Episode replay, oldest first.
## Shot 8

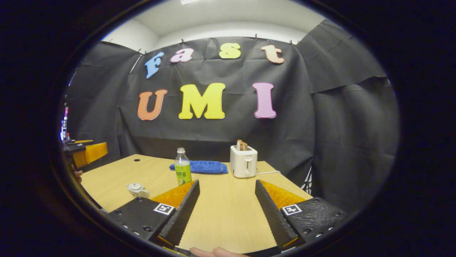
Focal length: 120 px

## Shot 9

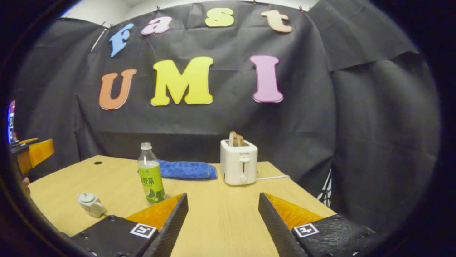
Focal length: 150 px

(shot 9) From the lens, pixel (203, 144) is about 75 cm away.
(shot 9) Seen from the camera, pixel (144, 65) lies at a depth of 76 cm.
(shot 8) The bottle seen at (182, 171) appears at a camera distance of 39 cm.
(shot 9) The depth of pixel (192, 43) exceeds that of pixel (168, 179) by 20 cm.
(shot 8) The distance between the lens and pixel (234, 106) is 81 cm.
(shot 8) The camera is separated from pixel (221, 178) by 57 cm.
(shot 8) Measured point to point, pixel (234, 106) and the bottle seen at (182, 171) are 60 cm apart.
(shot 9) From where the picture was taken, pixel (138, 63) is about 77 cm away.
